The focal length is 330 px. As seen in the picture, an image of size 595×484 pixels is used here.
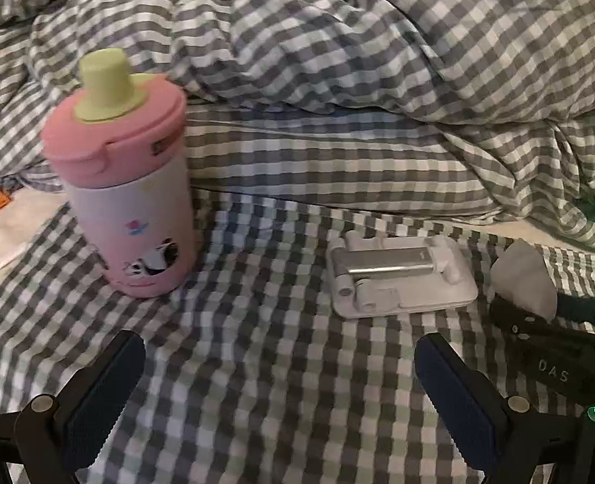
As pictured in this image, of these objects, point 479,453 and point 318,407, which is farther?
point 318,407

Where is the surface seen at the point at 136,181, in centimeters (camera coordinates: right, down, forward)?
(-8.0, -3.0, 14.8)

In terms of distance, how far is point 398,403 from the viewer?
0.168 m

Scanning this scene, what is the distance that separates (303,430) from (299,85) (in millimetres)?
215

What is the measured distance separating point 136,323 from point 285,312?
0.333ft

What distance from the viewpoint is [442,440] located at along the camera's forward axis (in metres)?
0.150

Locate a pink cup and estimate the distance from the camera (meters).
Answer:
(127, 196), 0.151 meters

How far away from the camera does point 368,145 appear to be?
0.249 metres

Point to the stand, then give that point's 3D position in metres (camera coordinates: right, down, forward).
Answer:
[399,276], at (0.068, 0.023, 0.212)

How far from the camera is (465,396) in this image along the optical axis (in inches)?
2.86

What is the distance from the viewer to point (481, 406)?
6.6 cm

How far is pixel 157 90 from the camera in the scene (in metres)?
0.156

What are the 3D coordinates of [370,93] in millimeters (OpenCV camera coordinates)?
(51, -102, 206)

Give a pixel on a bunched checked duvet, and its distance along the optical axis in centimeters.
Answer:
[345, 36], 17.9 centimeters

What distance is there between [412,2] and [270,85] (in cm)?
11.5

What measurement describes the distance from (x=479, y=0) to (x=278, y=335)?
0.260m

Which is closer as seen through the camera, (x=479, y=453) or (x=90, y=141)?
(x=479, y=453)

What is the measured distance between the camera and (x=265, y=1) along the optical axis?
7.28 inches

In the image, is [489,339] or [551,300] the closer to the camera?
[551,300]

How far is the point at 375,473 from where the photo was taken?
0.138m
